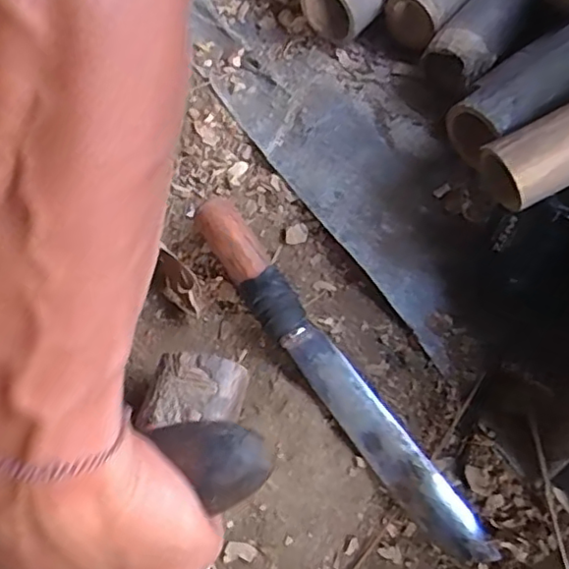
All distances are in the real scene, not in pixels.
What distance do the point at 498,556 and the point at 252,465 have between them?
29.4 cm

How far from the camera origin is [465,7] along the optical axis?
588 millimetres

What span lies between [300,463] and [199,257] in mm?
200

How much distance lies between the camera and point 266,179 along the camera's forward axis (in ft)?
1.888

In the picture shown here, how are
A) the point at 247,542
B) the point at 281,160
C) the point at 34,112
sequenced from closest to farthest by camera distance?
1. the point at 34,112
2. the point at 247,542
3. the point at 281,160

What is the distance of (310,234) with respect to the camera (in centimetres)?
55.7

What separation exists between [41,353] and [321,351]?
34.2 centimetres

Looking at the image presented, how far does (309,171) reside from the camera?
56.9cm

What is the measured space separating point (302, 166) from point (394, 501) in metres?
0.297

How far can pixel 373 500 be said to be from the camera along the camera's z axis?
462mm

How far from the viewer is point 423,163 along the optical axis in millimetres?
584

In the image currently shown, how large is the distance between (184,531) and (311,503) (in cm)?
25.6

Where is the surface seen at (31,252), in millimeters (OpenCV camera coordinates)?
(-65, -8, 161)

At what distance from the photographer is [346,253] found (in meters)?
0.536

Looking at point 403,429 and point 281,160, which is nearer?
point 403,429

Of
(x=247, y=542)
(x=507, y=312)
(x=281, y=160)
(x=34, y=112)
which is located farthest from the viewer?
(x=281, y=160)

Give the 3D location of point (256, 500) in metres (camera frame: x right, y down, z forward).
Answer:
(-0.021, 0.158, 0.457)

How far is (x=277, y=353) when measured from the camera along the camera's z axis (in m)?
0.509

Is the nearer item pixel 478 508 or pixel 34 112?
pixel 34 112

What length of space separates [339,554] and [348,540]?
0.012m

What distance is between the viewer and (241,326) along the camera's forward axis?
523 millimetres

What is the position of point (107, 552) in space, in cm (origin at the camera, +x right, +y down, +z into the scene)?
(-5.8, 8.7, 20.4)

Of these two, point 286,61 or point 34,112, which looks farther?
point 286,61
